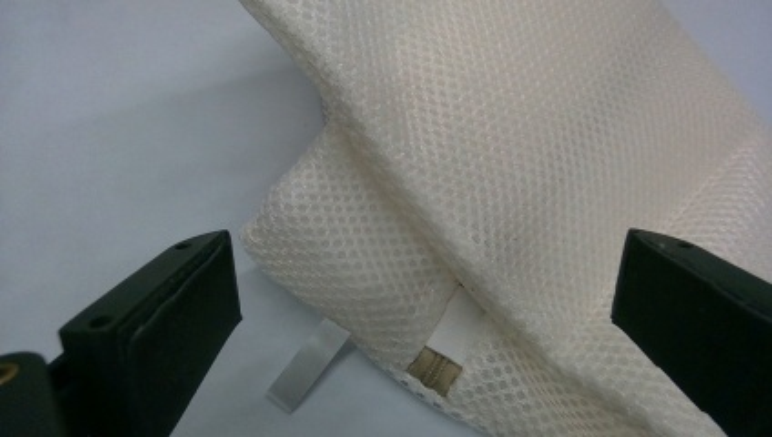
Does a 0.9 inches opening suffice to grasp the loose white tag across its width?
yes

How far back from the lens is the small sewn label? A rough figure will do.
6 inches

